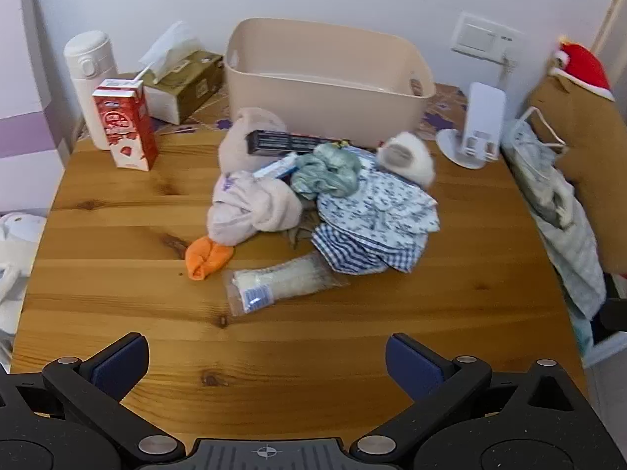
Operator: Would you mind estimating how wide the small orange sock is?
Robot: 4.8 centimetres
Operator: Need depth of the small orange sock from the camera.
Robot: 41.9 centimetres
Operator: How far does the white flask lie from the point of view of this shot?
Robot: 40.6 centimetres
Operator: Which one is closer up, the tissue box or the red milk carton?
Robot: the red milk carton
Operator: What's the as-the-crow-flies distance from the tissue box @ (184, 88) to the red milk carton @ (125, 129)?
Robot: 12.3 centimetres
